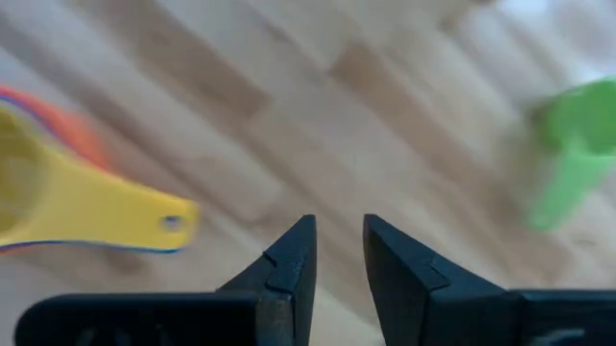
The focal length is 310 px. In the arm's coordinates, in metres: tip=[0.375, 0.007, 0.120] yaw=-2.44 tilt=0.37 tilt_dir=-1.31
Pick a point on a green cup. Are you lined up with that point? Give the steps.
Green cup: at (578, 120)
Spot straight below the gripper: (300, 194)
Gap right in the picture ≈ 0.249 m
Gap up in the picture ≈ 0.062 m
Picture right, in the arm's axes = (cos(yaw), sin(yaw)) = (cos(-2.44), sin(-2.44)) = (-0.764, -0.645)
Picture up, in the arm's axes = (-sin(yaw), cos(yaw)) = (0.645, -0.764)
Move = gap right * picture right + gap up * picture up = 0.249 * (-0.764, -0.645) + 0.062 * (0.645, -0.764) = (-0.150, -0.208) m
Target = tip + move = (0.375, 0.007) + (-0.150, -0.208) = (0.225, -0.201) m
Distance to move = sqrt((-0.150)^2 + (-0.208)^2) = 0.256 m
Lined up (within 0.02 m)? 0.256 >= 0.02, so no
